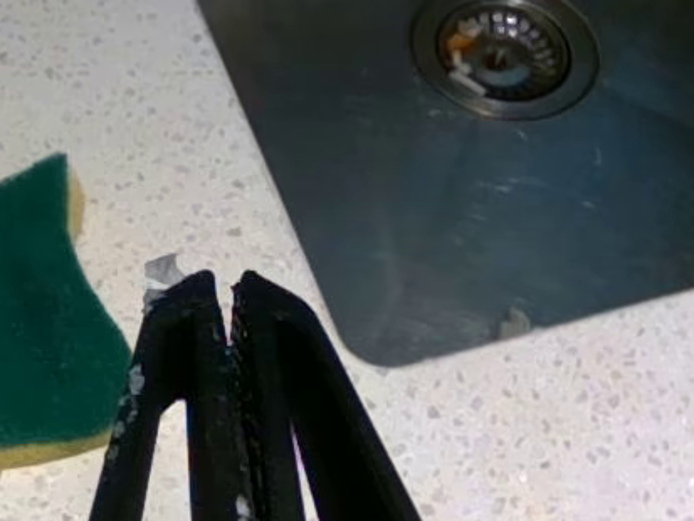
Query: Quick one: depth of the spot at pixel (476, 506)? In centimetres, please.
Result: 33.5 centimetres.
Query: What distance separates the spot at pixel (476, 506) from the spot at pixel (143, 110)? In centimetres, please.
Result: 18.5 centimetres.
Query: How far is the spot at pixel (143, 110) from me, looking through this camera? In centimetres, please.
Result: 40.4 centimetres.
